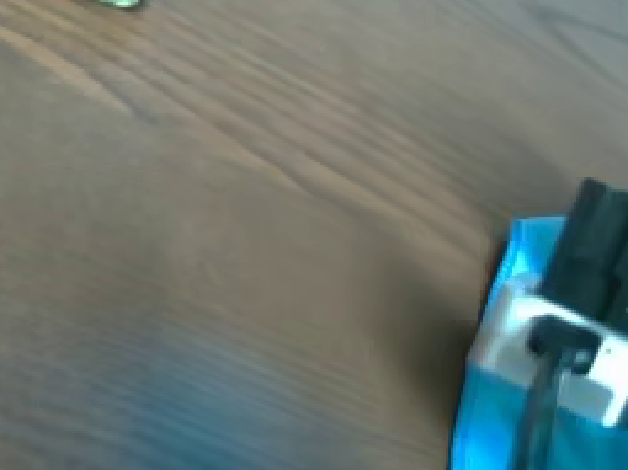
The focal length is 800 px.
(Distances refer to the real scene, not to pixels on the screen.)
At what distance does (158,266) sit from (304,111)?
118 mm

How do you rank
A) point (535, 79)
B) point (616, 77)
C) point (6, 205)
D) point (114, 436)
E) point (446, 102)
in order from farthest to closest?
point (616, 77) → point (535, 79) → point (446, 102) → point (6, 205) → point (114, 436)

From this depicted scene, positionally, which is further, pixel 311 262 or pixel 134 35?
pixel 134 35

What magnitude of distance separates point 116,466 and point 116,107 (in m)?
0.14

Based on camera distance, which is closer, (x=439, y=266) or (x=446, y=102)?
(x=439, y=266)

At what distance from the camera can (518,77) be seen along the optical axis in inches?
18.26

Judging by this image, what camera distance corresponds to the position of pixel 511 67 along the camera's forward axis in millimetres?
465

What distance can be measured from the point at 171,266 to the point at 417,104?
177 millimetres

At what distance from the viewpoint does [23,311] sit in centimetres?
24.1

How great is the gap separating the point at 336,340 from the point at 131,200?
0.289 feet

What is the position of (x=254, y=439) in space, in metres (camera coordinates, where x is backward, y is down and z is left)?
(-0.249, 0.065, 0.019)

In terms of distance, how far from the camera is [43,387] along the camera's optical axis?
0.23 metres

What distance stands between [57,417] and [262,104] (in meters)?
0.17

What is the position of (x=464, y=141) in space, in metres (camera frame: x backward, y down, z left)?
(-0.400, -0.046, -0.074)

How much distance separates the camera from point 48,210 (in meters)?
0.27

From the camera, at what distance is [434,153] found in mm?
382

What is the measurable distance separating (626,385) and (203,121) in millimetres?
199

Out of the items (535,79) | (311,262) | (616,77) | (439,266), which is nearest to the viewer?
(311,262)

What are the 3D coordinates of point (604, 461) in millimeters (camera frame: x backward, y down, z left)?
(-306, 89, -114)

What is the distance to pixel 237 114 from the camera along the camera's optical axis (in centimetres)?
33.7

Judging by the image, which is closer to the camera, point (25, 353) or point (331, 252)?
point (25, 353)

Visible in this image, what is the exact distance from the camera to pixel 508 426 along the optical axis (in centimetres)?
29.5

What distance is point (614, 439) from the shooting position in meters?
0.32
